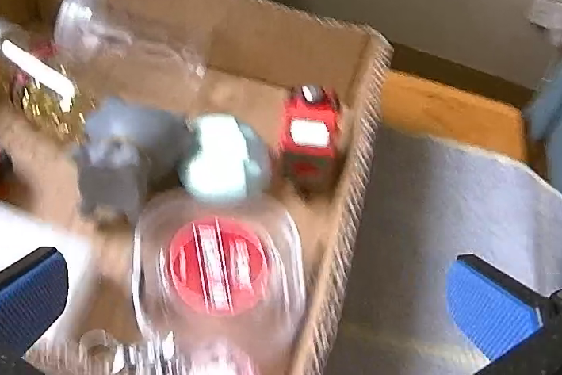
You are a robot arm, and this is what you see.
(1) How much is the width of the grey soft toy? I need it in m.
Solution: 0.047 meters
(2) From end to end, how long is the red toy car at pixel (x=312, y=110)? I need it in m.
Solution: 0.057 meters
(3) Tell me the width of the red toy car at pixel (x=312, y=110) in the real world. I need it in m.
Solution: 0.030 meters
